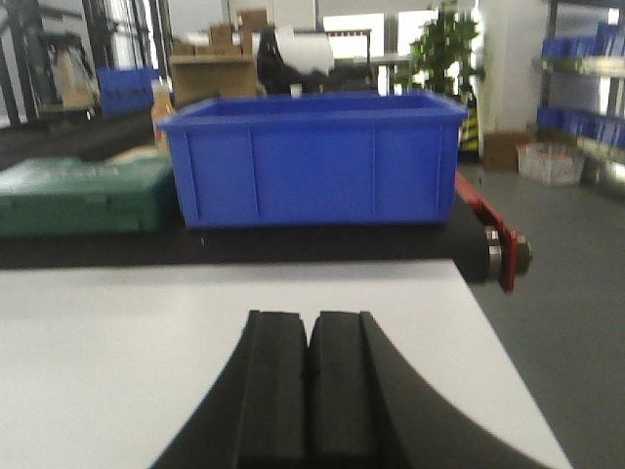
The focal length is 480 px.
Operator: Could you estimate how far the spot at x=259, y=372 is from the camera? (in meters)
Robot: 0.092
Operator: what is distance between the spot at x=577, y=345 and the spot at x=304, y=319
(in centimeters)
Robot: 160.1
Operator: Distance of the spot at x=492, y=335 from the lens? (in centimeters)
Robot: 55.3
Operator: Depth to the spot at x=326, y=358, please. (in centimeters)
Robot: 9.8
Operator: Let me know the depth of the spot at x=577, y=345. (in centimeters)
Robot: 181.2
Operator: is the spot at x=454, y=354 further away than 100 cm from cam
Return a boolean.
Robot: false
